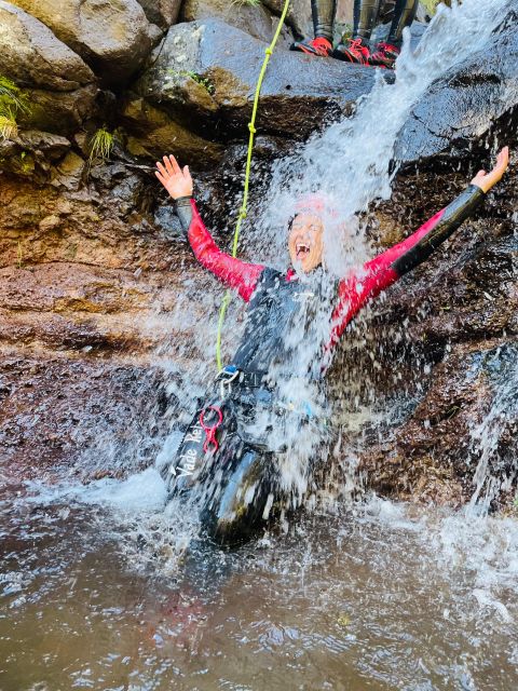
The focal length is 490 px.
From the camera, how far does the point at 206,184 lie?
18.2ft

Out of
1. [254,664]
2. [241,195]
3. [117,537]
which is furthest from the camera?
[241,195]

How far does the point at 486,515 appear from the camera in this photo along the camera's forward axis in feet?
11.1

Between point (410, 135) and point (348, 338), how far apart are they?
195cm

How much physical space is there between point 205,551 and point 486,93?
14.0 feet

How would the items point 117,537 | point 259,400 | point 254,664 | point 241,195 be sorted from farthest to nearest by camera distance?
point 241,195
point 259,400
point 117,537
point 254,664

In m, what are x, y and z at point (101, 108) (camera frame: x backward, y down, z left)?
(-5.11, -2.46, 1.63)

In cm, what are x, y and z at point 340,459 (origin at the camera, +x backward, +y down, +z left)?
(-385, 89, -64)

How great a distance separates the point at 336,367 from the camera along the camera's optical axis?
4.69 meters

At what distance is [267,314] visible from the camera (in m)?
3.68

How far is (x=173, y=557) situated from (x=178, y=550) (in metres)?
0.08

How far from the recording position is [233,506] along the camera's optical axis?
280 cm

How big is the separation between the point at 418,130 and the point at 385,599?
12.9 ft

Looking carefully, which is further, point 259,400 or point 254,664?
point 259,400

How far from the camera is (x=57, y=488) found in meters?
3.39

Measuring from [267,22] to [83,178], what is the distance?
14.8ft

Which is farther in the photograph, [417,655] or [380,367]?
[380,367]

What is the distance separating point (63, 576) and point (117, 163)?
4.22 metres

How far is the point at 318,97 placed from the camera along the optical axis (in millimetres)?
5023

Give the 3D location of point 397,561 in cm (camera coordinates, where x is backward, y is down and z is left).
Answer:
(-273, 120, -77)

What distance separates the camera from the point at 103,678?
1753 mm

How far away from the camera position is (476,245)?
14.1ft

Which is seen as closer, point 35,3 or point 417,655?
point 417,655
